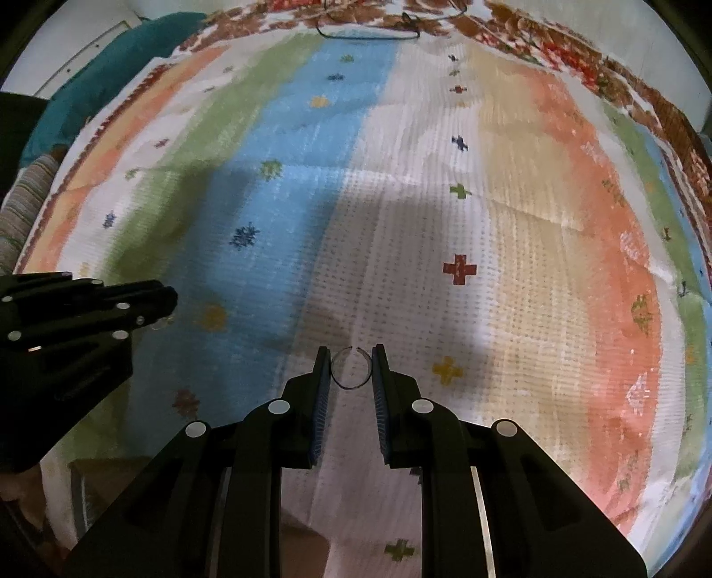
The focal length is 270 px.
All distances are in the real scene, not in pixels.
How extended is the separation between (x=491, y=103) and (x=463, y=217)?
0.182m

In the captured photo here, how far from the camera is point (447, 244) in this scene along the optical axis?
159 mm

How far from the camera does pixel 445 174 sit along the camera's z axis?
0.178 m

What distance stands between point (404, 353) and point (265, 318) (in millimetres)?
80

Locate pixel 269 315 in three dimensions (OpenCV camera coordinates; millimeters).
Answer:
(-49, 14, 152)

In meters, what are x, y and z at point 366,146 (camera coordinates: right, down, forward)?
(0.009, -0.112, 0.192)

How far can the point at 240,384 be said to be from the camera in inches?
5.49

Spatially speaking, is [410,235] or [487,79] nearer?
[410,235]

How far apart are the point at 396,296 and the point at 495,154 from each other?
15.6cm

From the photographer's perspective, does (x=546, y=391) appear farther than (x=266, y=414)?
Yes

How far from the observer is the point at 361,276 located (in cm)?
15.5

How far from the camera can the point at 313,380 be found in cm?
9.4

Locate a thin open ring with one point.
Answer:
(351, 369)

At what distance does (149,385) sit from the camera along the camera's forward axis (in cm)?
13.8

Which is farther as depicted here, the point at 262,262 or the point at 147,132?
the point at 147,132

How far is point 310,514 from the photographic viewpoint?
111 mm

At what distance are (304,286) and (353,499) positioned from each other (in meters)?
0.123

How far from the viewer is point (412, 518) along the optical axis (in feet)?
0.346
